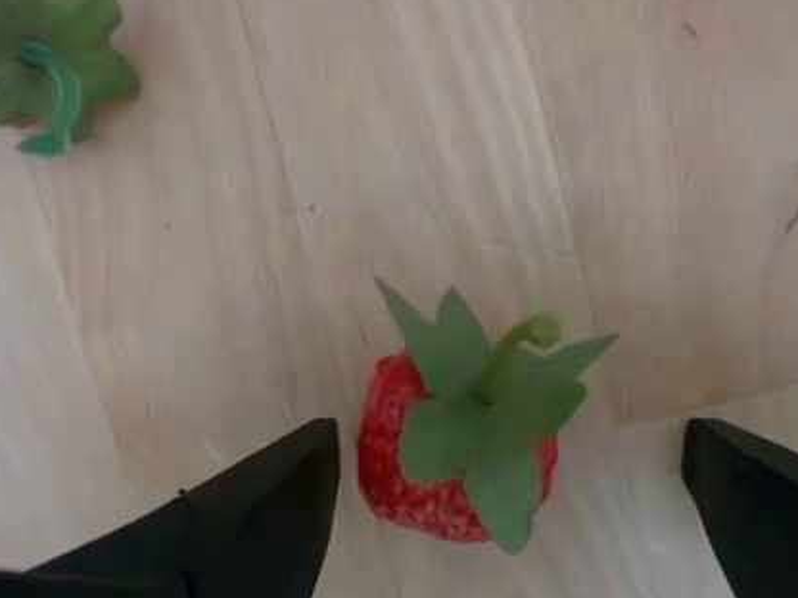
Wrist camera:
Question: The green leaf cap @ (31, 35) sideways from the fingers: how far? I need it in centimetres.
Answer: left by 7.8 centimetres

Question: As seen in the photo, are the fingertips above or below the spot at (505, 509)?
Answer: above

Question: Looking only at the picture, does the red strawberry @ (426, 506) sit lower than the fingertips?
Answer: yes

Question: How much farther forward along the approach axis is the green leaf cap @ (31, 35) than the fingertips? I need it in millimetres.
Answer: 13 millimetres

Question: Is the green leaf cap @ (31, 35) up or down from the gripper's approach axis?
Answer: up

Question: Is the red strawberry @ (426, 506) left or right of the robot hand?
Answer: left

